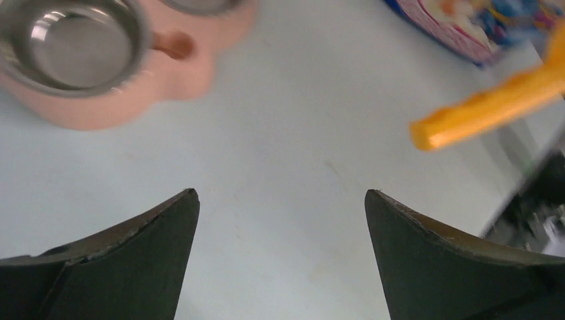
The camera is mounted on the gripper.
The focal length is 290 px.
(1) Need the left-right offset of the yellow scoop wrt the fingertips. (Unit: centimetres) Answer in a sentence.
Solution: The side-to-side move that centers the gripper on the yellow scoop is 14.7 centimeters to the right.
